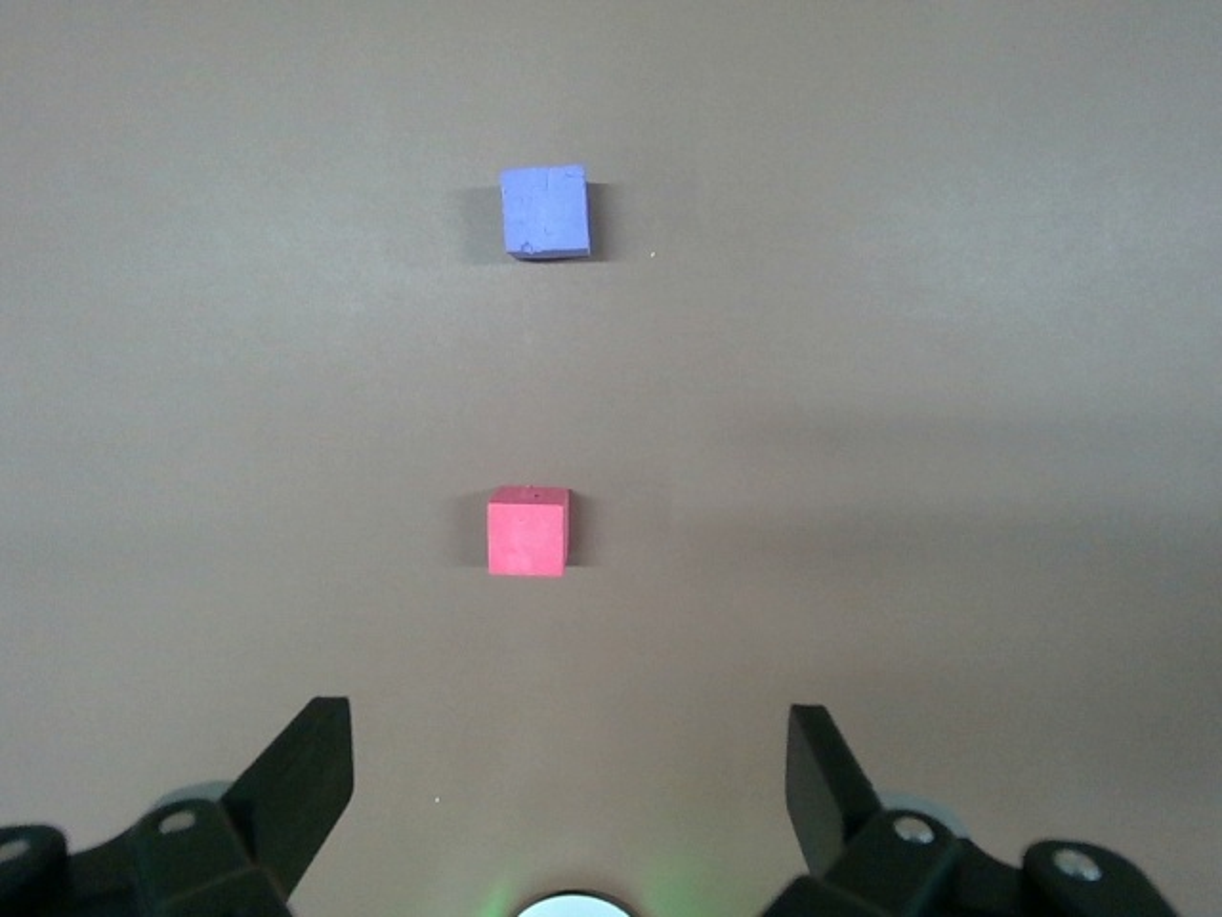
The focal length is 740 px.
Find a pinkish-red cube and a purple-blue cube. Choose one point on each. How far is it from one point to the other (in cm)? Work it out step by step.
Pinkish-red cube: pixel (529, 530), depth: about 58.3 cm
Purple-blue cube: pixel (545, 213), depth: about 53.9 cm
Difference in the image plane: about 23.5 cm
Depth difference = 58.3 - 53.9 = 4.4 cm
Distance = sqrt(difference in the image plane^2 + depth difference^2) = sqrt(23.5^2 + 4.4^2) = 23.9 cm
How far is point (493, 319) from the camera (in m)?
0.611
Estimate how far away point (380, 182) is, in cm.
59.1
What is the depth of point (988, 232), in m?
0.598
